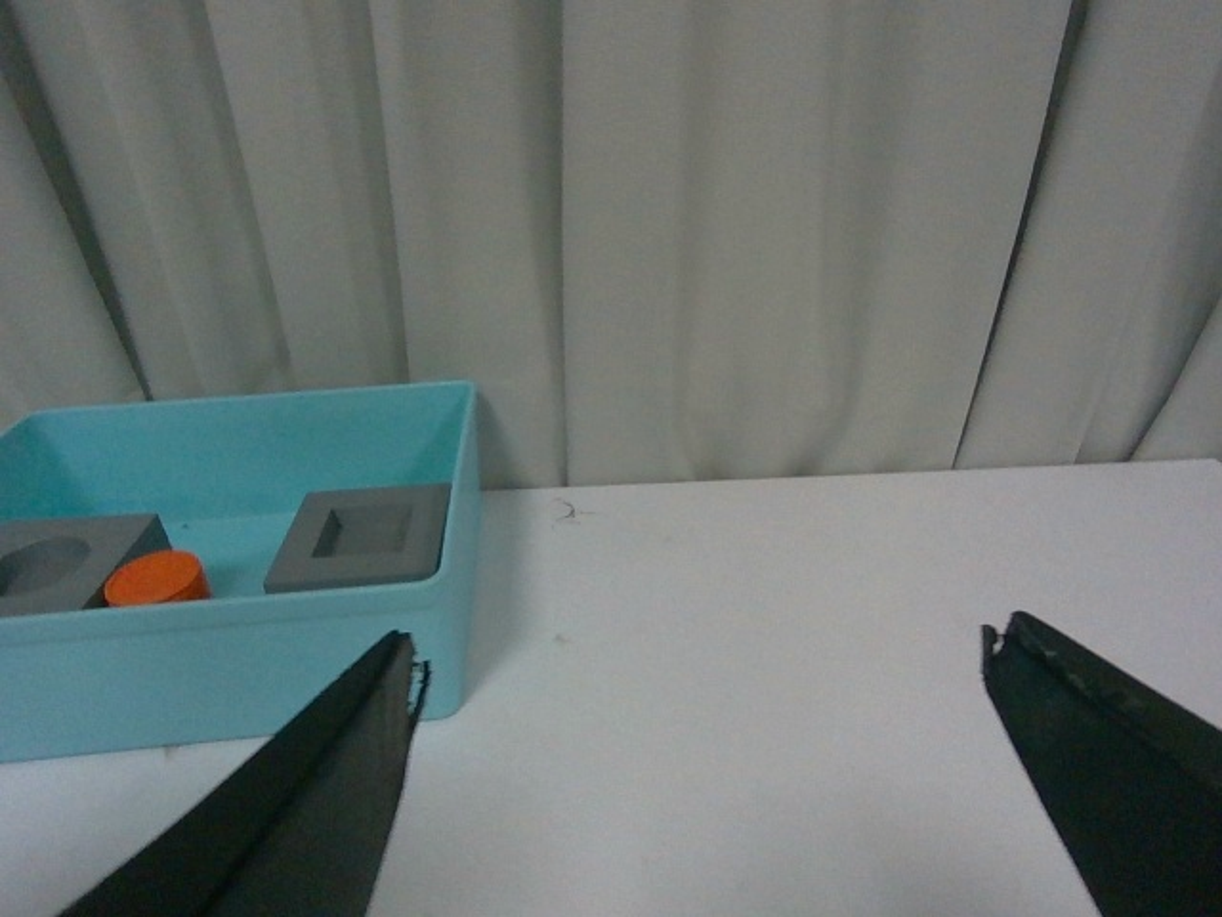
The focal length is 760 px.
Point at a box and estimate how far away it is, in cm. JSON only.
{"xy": [96, 679], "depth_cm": 37.1}
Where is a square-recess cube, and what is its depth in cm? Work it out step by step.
Location: (371, 535)
Opposite edges: (284, 543), (444, 531)
Span in the image = √((444 − 284)² + (543 − 531)²) = 160 px
Real span ≈ 9.0 cm
Depth = focal length × real span / span in the image = 760 × 9.0 / 160 = 42.8 cm
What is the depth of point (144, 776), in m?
0.391
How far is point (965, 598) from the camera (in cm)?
50.2
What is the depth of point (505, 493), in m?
0.620
